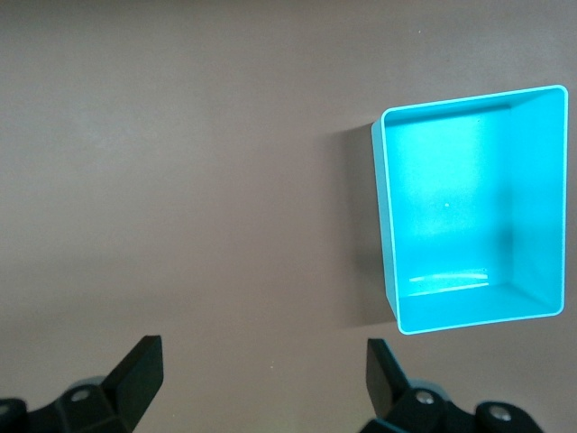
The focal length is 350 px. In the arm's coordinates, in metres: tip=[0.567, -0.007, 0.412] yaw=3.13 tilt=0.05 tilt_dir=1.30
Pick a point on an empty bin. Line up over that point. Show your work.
Empty bin: at (385, 226)
Spot straight below the gripper: (285, 212)
Error right in the picture ≈ 0.154 m
Error up in the picture ≈ -0.019 m
Picture right, in the arm's axes = (cos(yaw), sin(yaw)) = (cos(3.13), sin(3.13)) = (-1.000, 0.012)
Picture up, in the arm's axes = (-sin(yaw), cos(yaw)) = (-0.012, -1.000)
Move = error right * picture right + error up * picture up = 0.154 * (-1.000, 0.012) + (-0.019) * (-0.012, -1.000) = (-0.154, 0.021) m
New position = tip + move = (0.567, -0.007) + (-0.154, 0.021) = (0.413, 0.014) m
Length of the move = sqrt((-0.154)^2 + 0.021^2) = 0.155 m
Already lined up (within 0.02 m)? 0.155 >= 0.02, so no
